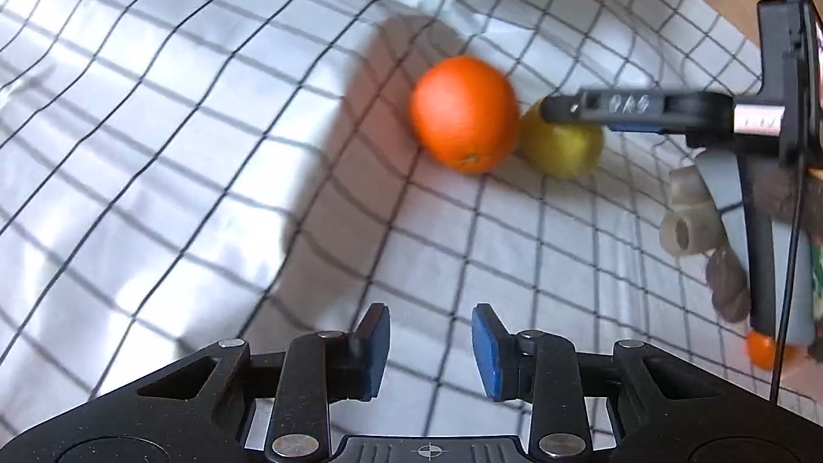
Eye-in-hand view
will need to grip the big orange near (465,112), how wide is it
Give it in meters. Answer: about 0.067 m
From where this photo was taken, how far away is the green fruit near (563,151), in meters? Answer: about 0.303 m
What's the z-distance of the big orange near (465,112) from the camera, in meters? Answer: about 0.258 m
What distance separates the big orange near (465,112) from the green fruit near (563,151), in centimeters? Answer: about 8.7 cm
